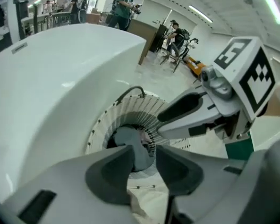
1. Is the surface at (151,67) out past 300 centimeters from the camera?
no
2. Is the surface at (177,56) more in the foreground than the surface at (154,44)?
yes
3. What depth would a depth sensor at the camera report for the surface at (193,68)? [cm]
Close to 270 centimeters.
